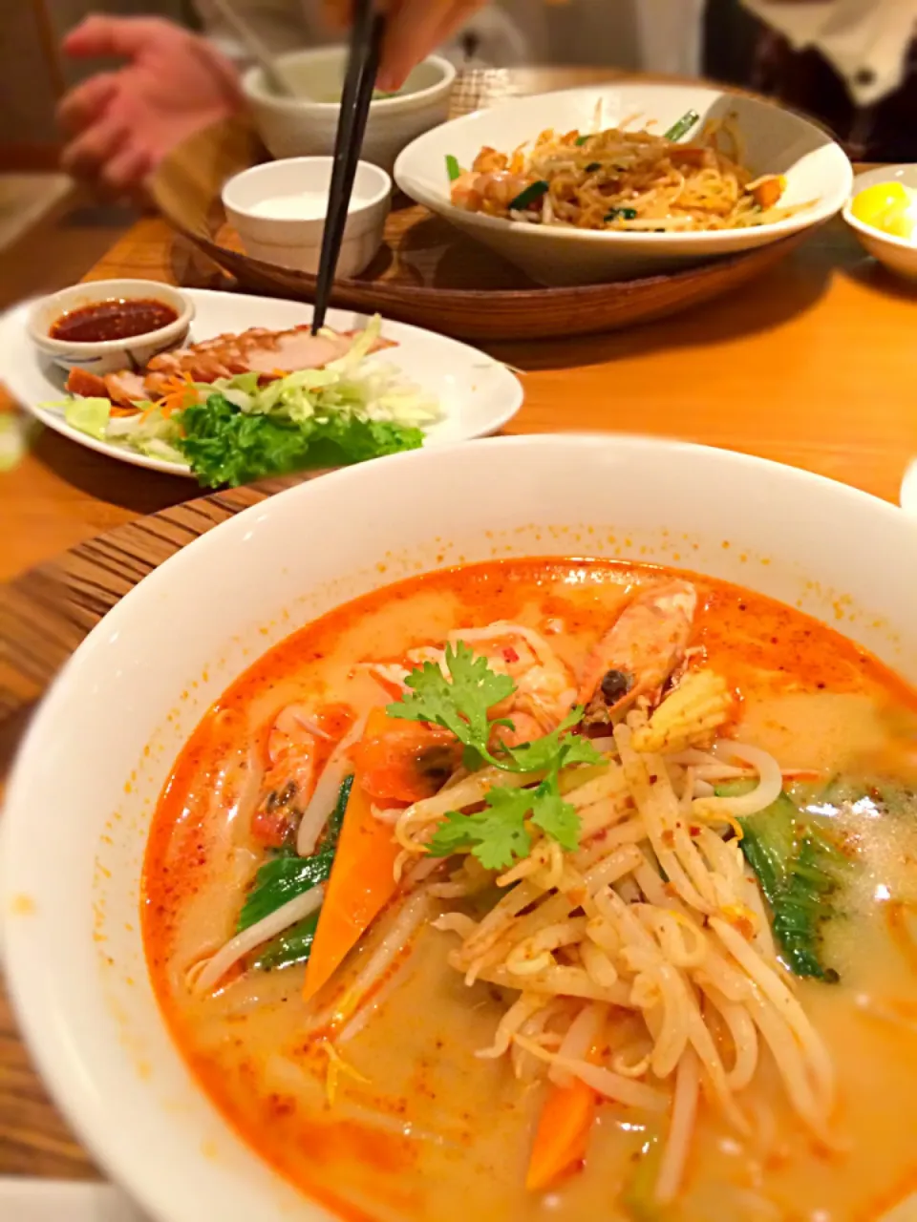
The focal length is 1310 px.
Prompt: Say how far the stir-fried noodle dish at 625,179 is from the small dish of red chili sauce at 110,324. Report lengths in centimeters.
Response: 27 centimetres

Prompt: Taking 40 centimetres as the threshold, is the small dish of red chili sauce at 110,324 beyond it from the camera?
Response: yep

Prompt: The stir-fried noodle dish at 625,179 — depth in centimeters?
Response: 68 centimetres

Prompt: Estimate, in the real 3D scene, the distance from point 117,703 to point 724,253. Report lengths in centimeters.
Response: 37 centimetres

